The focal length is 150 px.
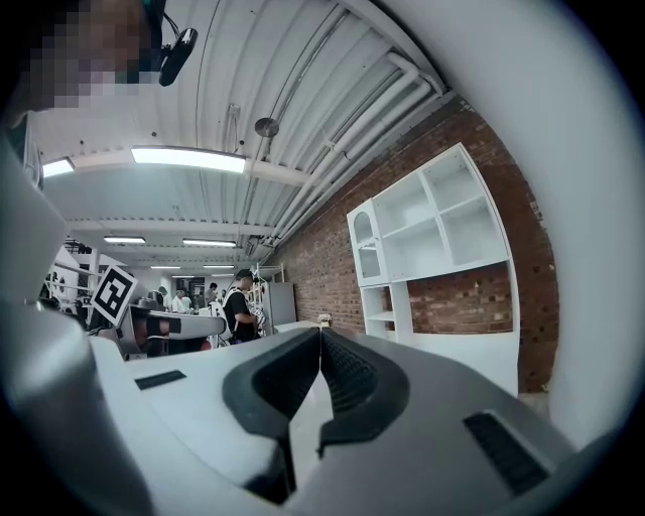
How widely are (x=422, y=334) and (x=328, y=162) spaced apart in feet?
5.625

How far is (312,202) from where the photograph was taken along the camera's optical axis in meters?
2.159

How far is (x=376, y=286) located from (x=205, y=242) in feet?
11.245

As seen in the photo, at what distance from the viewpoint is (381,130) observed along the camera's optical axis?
1026 mm

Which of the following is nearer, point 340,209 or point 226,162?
point 226,162

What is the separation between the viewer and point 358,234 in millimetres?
1222

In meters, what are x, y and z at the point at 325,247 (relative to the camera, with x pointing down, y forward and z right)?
(-0.112, 2.161, -0.014)

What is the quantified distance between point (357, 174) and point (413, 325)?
163.8 cm

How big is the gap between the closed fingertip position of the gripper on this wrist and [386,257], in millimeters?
989

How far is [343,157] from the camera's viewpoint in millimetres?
1374

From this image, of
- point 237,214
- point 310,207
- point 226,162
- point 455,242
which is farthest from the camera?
point 237,214

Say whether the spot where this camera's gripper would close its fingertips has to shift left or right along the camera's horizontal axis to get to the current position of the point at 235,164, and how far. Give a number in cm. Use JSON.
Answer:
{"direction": "left", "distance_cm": 87.3}

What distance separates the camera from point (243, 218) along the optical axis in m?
2.869

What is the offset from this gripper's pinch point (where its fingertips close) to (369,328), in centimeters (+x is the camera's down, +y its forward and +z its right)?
(52.4, 100.7, 35.0)

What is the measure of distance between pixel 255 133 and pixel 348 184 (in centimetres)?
121.0

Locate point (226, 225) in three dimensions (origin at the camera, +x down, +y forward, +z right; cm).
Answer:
(-63.4, 284.3, -210.3)

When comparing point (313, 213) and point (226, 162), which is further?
point (313, 213)

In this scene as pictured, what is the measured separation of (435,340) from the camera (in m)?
0.837

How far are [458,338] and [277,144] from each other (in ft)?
7.867

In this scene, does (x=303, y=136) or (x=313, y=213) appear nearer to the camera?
(x=303, y=136)

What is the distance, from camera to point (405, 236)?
1034mm

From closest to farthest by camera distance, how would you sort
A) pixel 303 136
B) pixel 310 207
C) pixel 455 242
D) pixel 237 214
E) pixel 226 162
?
pixel 455 242 < pixel 226 162 < pixel 303 136 < pixel 310 207 < pixel 237 214

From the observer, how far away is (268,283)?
2686 mm

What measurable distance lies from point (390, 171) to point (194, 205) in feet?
10.042

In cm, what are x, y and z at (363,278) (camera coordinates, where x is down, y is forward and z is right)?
(18.1, 115.0, 28.9)

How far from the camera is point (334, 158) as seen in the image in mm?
1339

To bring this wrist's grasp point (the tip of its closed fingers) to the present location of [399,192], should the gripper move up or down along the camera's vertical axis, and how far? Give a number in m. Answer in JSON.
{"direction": "up", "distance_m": 0.511}
